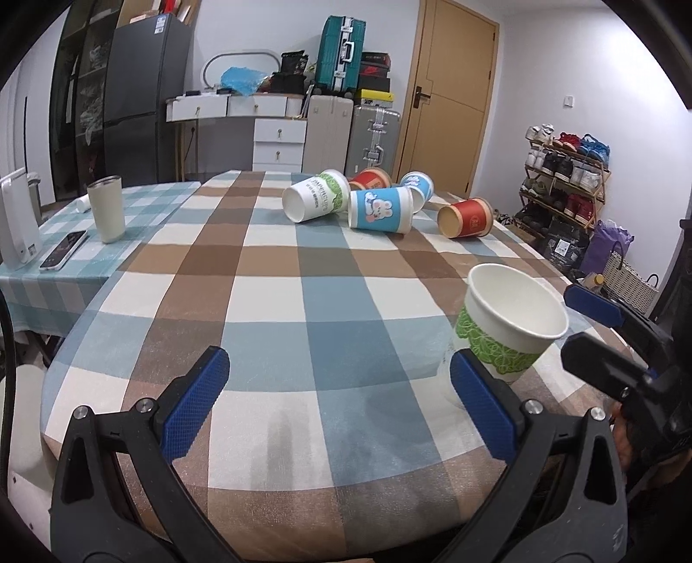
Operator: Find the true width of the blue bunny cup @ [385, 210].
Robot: 6.0 centimetres
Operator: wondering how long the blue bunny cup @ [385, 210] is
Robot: 9.0 centimetres
